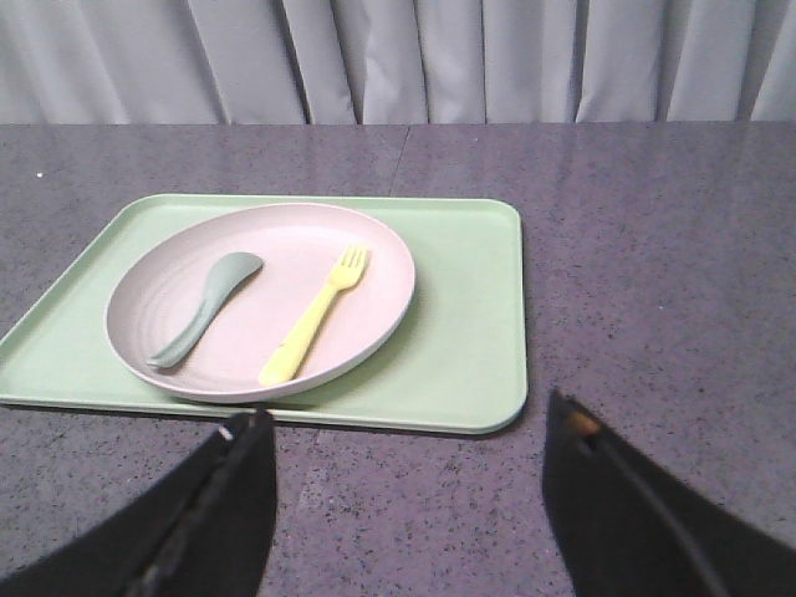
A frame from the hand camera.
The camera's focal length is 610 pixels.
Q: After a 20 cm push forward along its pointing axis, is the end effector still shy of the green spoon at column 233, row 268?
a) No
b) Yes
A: b) Yes
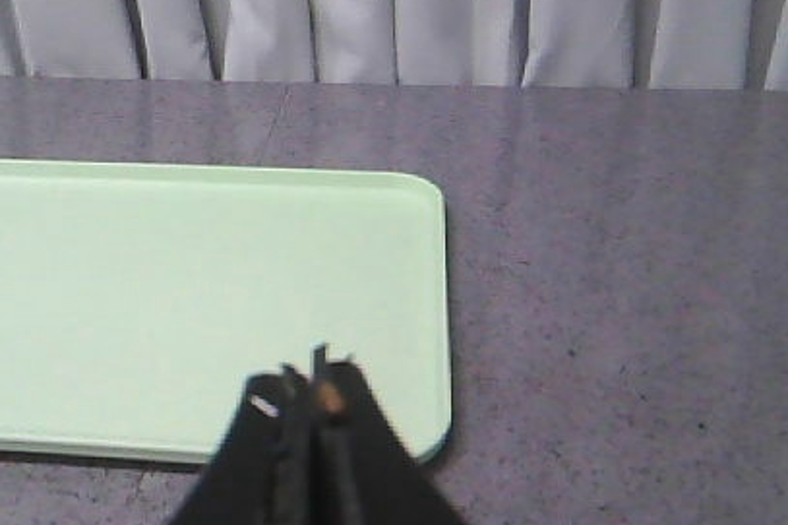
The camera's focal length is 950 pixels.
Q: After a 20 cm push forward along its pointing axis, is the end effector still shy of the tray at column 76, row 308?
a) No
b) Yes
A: b) Yes
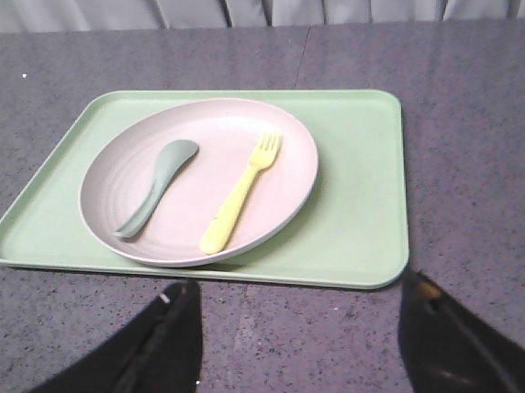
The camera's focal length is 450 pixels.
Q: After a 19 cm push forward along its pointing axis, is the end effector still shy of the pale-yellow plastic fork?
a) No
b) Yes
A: b) Yes
